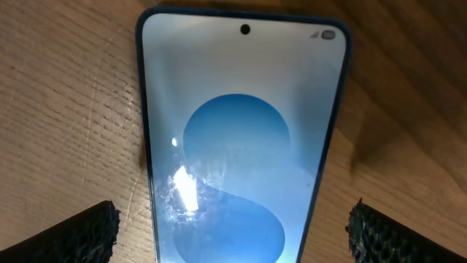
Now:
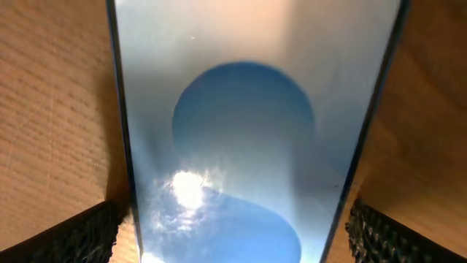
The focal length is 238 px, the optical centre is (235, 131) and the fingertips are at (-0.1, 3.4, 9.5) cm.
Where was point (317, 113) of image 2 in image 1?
[291, 129]
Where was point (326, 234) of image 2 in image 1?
[303, 223]
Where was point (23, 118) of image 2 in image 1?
[66, 135]
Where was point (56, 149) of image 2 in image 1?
[90, 158]
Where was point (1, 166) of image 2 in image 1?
[45, 171]
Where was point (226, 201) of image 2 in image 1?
[225, 196]
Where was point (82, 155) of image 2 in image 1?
[110, 162]
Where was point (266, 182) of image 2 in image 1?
[254, 181]
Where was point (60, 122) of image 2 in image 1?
[95, 137]
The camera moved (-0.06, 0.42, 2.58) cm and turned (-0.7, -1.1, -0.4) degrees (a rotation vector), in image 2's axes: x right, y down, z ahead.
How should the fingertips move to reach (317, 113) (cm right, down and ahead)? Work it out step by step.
Same point in image 1: (291, 129)
Lens distortion: small
With the camera's turn undone = (291, 129) rotated by (0.7, 1.1, 0.4) degrees = (296, 126)
Parallax in x = 296 - 317 = -21 px
Pixels from centre = 296 - 235 = 61 px
Depth = (focal length × move right - pixels from centre × move ahead) / parallax = (238 × (-0.06) - 61 × 2.58) / (-21) = (-14.28 - 157.38) / (-21) = -171.66 / (-21) = 8.2 cm
Right of the camera = (x - centre x) × depth / focal length = (317 - 235) × 8.2 / 238 = 2.8 cm
Down from the camera = (y - centre y) × depth / focal length = (113 - 131) × 8.2 / 238 = -0.6 cm
Offset = (right, down, depth) - fingertips = (2.8, -0.6, 8.2) - (-0.1, 3.4, 9.5) = (2.9, -4.0, -1.3) cm
Between the fingers? no
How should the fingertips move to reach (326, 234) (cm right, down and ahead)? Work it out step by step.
Same point in image 1: (303, 223)
Lens distortion: small
With the camera's turn undone = (303, 223) rotated by (0.7, 1.1, 0.4) degrees = (307, 221)
Parallax in x = 307 - 326 = -19 px
Pixels from centre = 307 - 235 = 72 px
Depth = (focal length × move right - pixels from centre × move ahead) / parallax = (238 × (-0.06) - 72 × 2.58) / (-19) = (-14.28 - 185.76) / (-19) = -200.04 / (-19) = 10.5 cm
Right of the camera = (x - centre x) × depth / focal length = (326 - 235) × 10.5 / 238 = 4.0 cm
Down from the camera = (y - centre y) × depth / focal length = (234 - 131) × 10.5 / 238 = 4.5 cm
Offset = (right, down, depth) - fingertips = (4.0, 4.5, 10.5) - (-0.1, 3.4, 9.5) = (4.1, 1.1, 1.0) cm
Between the fingers? maybe
